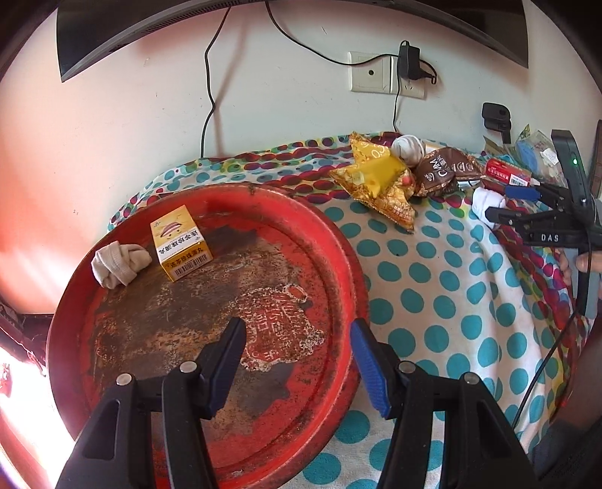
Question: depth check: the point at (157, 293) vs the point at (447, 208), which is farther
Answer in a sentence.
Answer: It would be the point at (447, 208).

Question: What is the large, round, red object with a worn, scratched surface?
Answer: It is a tray.

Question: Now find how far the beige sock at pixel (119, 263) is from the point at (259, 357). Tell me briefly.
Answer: Best guess: 7.0 inches.

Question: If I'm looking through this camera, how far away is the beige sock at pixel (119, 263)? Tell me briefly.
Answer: 7.6 inches.

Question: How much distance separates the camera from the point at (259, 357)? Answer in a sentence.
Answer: It's 6.3 inches away.

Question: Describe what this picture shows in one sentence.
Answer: Black gripper fingers reach toward a worn red round tray holding a small yellow and white box and a bundled pale cloth, on a surface covered with a dotted cloth with snack packets and other items near a wall.

